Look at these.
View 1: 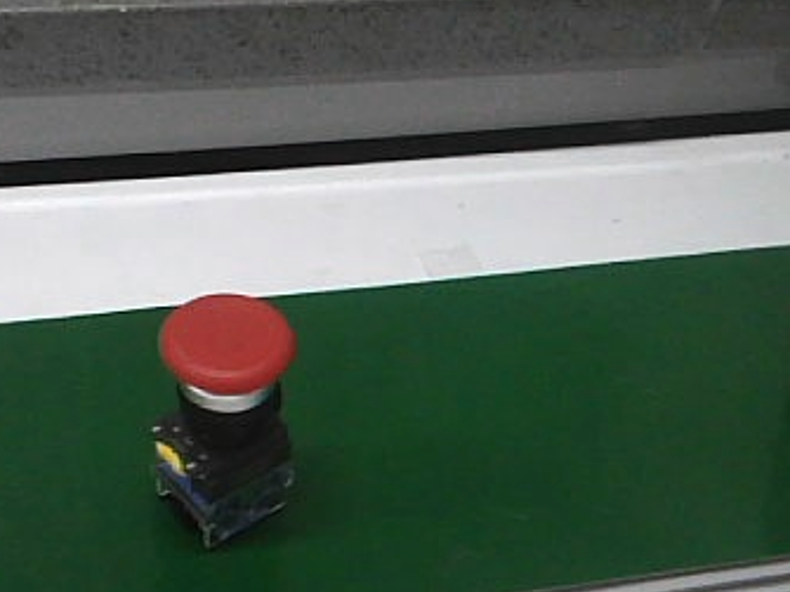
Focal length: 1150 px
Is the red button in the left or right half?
left
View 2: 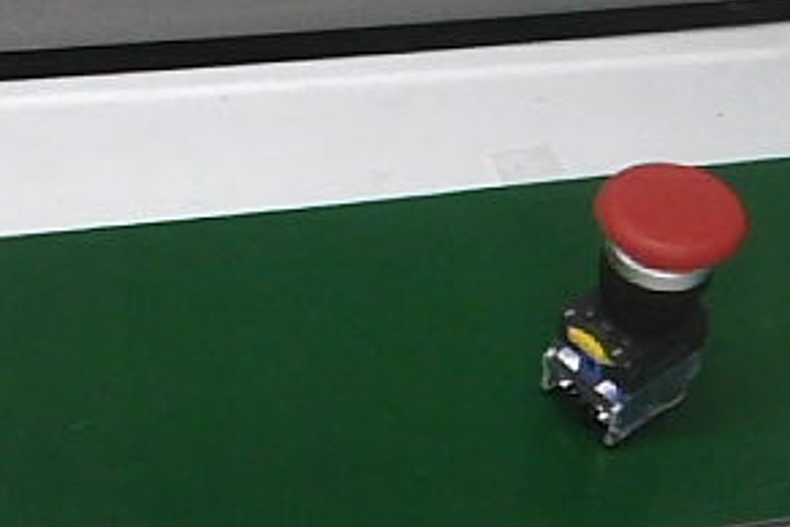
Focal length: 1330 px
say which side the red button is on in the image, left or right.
right
